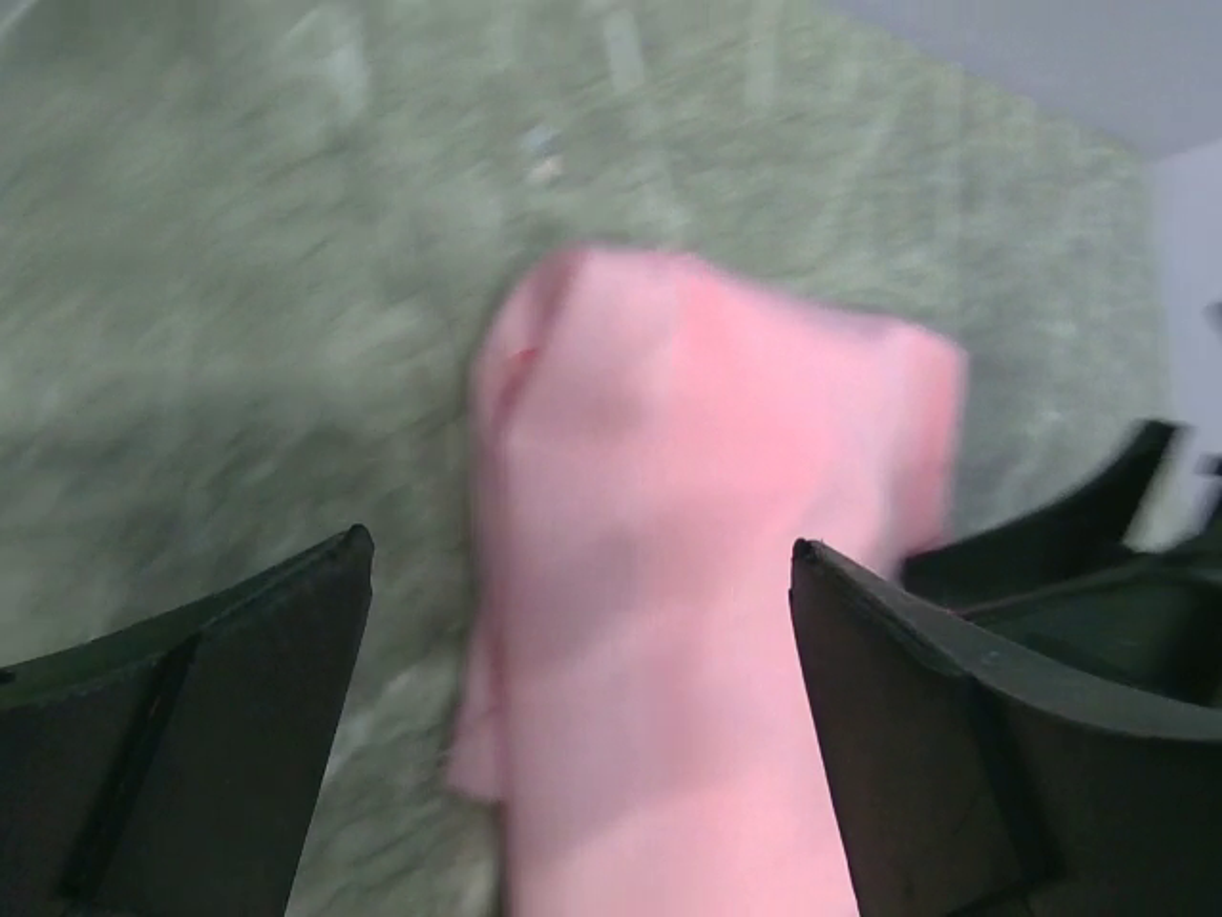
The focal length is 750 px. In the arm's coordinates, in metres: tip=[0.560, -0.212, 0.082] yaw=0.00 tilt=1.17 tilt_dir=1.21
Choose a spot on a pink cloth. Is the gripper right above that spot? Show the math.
Pink cloth: at (680, 419)
Going straight down, the gripper lands at: (442, 558)
Offset right in the image ~ 0.059 m
Offset up in the image ~ 0.041 m
Image right, in the arm's axes = (cos(yaw), sin(yaw)) = (cos(0.00), sin(0.00)) = (1.000, 0.000)
Image up, in the arm's axes = (-sin(yaw), cos(yaw)) = (0.000, 1.000)
Move = offset right * image right + offset up * image up = 0.059 * (1.000, 0.000) + 0.041 * (0.000, 1.000) = (0.059, 0.041) m
Goal = tip + move = (0.560, -0.212) + (0.059, 0.041) = (0.619, -0.171) m
Distance to move = sqrt(0.059**2 + 0.041**2) = 0.072 m
Lined up (within 0.02 m)? 0.072 >= 0.02, so no
